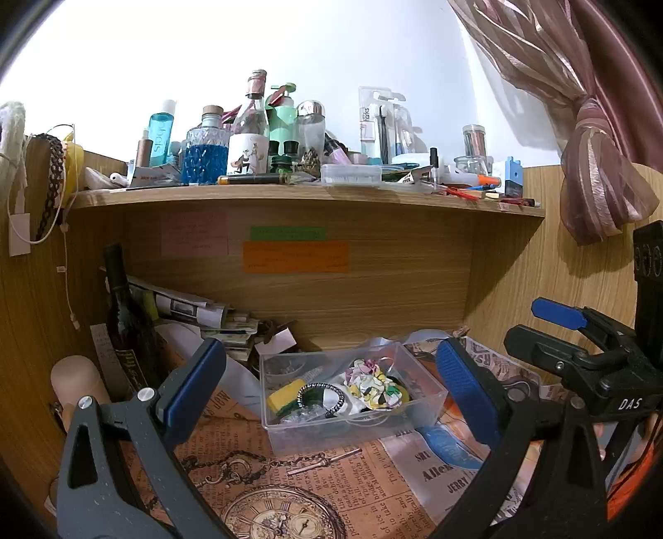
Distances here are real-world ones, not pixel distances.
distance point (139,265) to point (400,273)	21.9 inches
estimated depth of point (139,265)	16.5 inches
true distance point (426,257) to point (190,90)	25.4 inches
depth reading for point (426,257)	21.2 inches
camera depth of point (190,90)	15.2 inches
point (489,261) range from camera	19.4 inches
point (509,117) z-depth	16.1 inches
